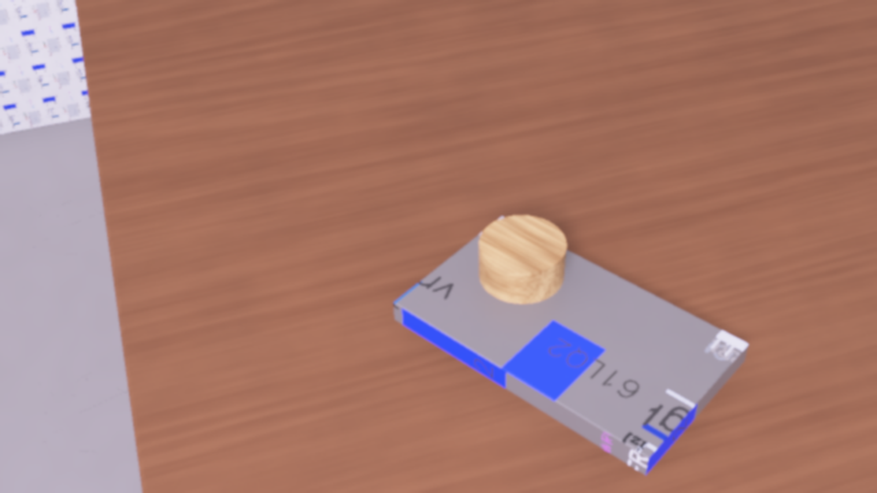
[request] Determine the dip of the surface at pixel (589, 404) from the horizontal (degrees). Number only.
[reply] 0
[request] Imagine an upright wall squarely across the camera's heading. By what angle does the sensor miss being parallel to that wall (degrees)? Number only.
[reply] 41
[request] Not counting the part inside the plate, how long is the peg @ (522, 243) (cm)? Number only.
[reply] 1.9
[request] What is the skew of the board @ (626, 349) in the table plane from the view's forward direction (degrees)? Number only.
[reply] 48
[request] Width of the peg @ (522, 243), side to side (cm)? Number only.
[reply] 4.0
